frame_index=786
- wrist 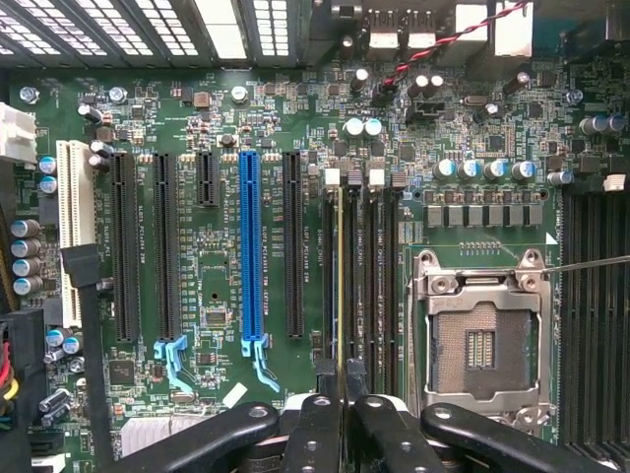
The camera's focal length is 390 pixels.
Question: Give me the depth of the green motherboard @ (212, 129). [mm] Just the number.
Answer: 191

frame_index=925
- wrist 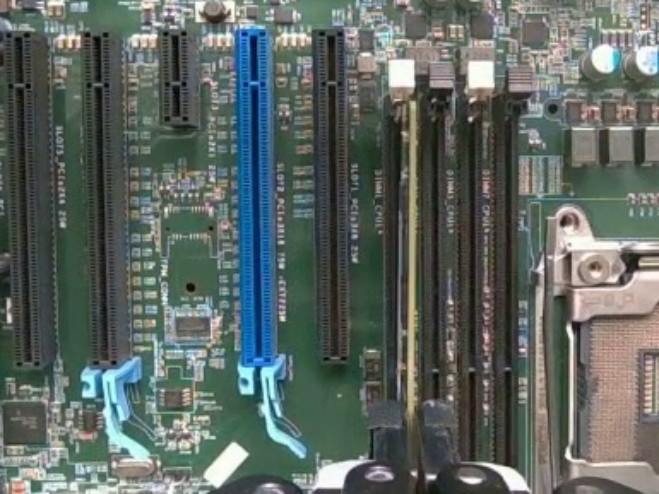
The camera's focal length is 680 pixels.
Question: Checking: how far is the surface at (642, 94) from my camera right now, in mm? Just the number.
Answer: 185

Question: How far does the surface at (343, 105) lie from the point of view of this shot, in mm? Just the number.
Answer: 181

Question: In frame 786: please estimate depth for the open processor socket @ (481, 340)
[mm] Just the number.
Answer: 199

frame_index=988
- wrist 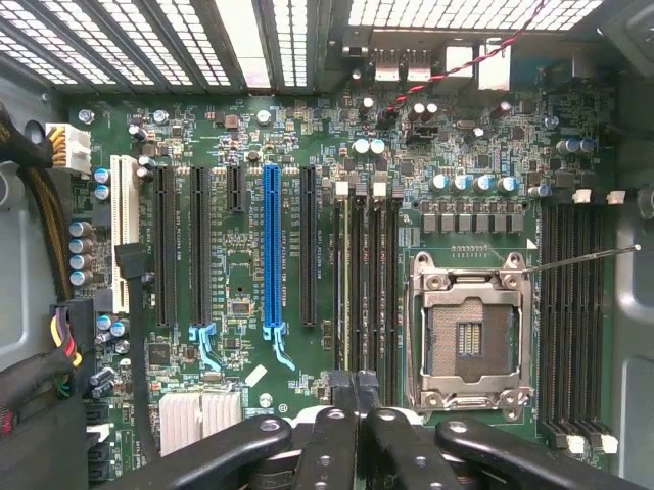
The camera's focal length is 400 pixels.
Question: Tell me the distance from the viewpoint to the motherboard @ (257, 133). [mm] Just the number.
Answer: 232

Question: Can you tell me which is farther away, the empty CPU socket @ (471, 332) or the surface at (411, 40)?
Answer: empty CPU socket @ (471, 332)

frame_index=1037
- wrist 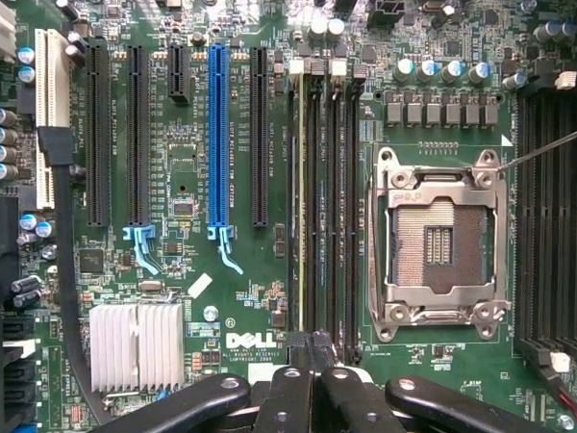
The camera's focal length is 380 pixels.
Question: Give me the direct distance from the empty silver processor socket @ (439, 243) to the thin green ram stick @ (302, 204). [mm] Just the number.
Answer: 77

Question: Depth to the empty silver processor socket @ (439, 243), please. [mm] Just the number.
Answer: 203

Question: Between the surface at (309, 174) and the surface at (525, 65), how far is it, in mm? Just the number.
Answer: 133

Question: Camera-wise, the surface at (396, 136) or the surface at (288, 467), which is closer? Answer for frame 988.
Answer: surface at (288, 467)

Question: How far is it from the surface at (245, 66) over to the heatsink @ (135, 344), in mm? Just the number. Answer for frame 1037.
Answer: 154

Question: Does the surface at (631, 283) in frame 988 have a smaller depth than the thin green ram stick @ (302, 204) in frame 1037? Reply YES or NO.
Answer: NO

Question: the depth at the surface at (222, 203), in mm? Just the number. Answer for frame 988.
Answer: 233

